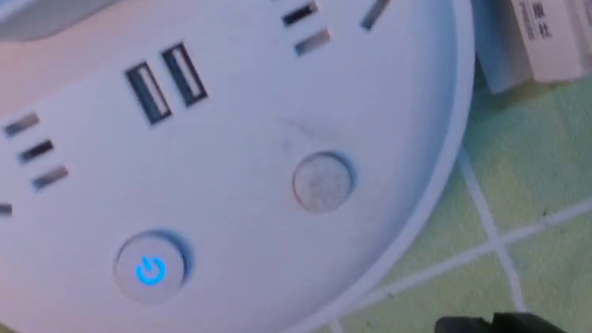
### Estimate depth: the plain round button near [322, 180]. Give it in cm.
About 15.5 cm.

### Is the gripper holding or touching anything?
No, the gripper does not appear to be holding or touching anything.

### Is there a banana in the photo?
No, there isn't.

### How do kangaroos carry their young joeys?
Mother kangaroos carry their joeys in a pouch on their belly.

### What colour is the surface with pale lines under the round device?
Green

